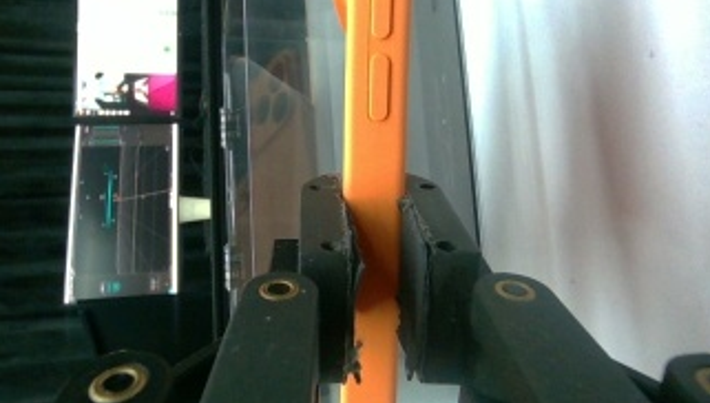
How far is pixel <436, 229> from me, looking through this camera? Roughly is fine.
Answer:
About 85 millimeters from the camera.
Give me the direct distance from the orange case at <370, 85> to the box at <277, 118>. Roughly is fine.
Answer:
Just about 101 millimeters.
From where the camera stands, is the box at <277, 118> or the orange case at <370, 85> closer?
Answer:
It's the orange case.
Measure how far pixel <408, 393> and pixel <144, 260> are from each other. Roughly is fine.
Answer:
It's about 1506 millimeters.
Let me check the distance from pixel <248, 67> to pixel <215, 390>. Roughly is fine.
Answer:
Estimated: 153 millimeters.
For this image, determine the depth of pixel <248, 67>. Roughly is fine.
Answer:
Approximately 184 millimeters.
